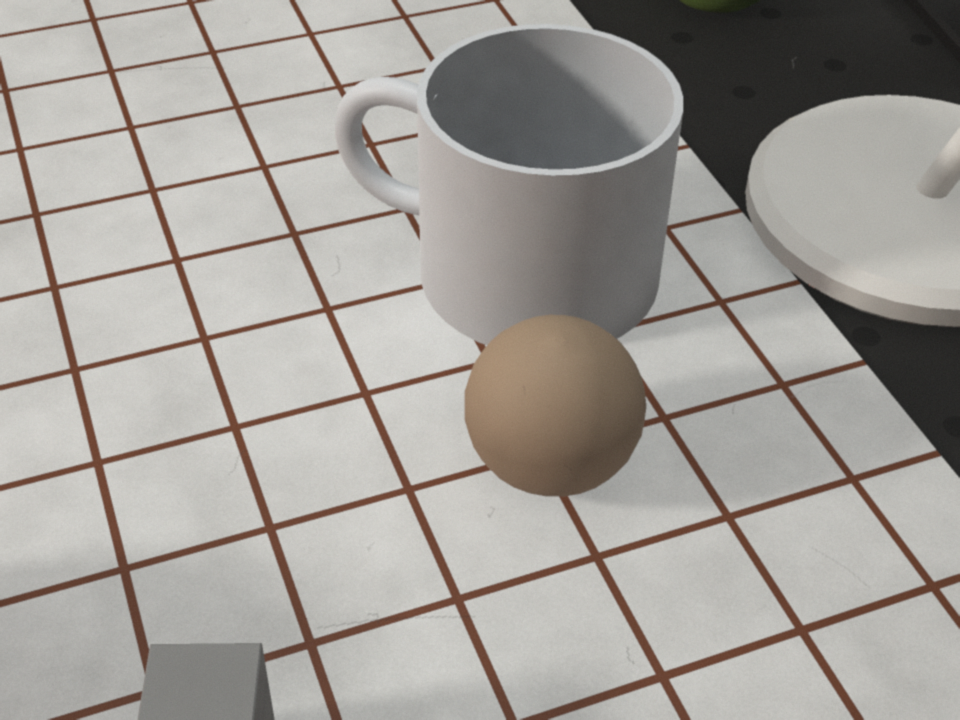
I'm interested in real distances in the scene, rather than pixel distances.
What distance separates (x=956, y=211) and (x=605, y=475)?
0.196 metres

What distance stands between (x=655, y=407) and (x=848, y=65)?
0.242 metres

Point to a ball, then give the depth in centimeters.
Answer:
(555,405), 40.9 centimeters

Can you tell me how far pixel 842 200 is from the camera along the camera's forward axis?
531 mm

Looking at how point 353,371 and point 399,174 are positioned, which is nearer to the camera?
point 353,371

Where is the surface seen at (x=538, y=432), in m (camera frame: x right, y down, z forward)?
(0.017, 0.021, 0.411)

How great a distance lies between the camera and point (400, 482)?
45.1cm

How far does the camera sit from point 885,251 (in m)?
0.509

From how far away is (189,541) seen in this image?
1.421 feet

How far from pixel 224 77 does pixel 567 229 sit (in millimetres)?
229

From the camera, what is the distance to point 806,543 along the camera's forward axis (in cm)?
43.6

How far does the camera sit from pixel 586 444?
412 millimetres

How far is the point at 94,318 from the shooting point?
504mm

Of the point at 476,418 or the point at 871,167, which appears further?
the point at 871,167

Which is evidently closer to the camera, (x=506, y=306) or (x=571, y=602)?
(x=571, y=602)

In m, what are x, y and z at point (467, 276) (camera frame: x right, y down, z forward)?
(-0.004, -0.029, 0.481)

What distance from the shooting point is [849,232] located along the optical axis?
51.7cm

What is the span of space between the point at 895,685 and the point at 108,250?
0.321 m
